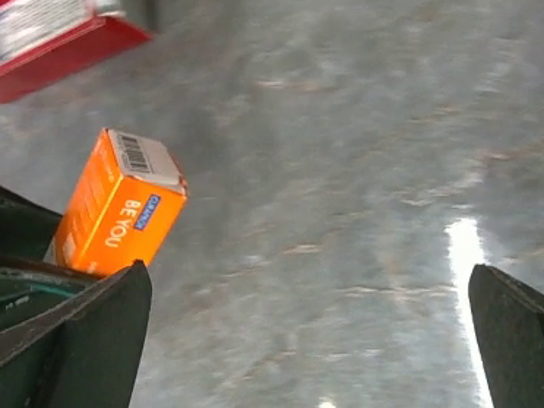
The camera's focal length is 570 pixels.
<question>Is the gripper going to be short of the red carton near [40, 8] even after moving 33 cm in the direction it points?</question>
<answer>No</answer>
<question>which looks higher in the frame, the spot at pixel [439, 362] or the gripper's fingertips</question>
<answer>The gripper's fingertips</answer>
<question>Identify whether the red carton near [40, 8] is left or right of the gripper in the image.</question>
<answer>Left</answer>
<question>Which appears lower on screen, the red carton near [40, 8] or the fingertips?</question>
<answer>The fingertips</answer>
